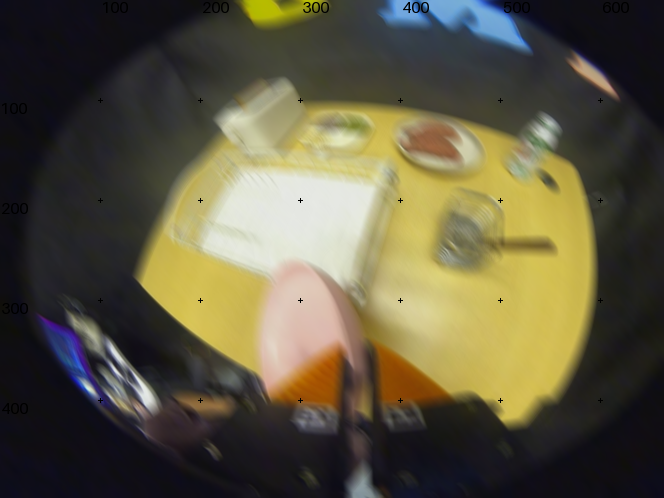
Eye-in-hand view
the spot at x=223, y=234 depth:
17.3 inches.
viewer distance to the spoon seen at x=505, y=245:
8.4 inches.
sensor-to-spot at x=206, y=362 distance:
17.3 inches.
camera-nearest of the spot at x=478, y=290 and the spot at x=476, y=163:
The spot at x=478, y=290.
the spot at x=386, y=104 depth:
20.3 inches.
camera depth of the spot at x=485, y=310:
11.1 inches.
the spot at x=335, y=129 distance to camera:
19.3 inches.
